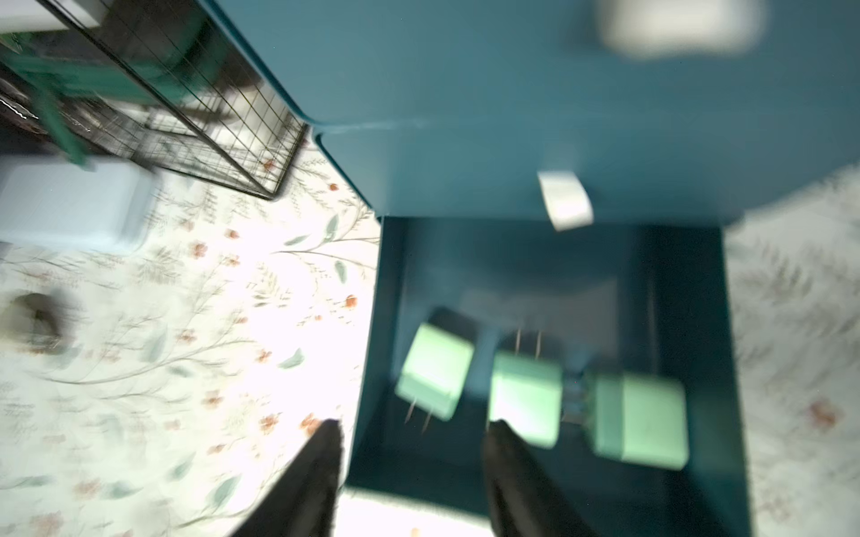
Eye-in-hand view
Tell me whether the jaws would still fall short of the bottom drawer at (619, 289) once pushed 20cm along their axis. True or false?
false

Looking at the image, is the bottom drawer at (619, 289) situated on the gripper's left or right?
right

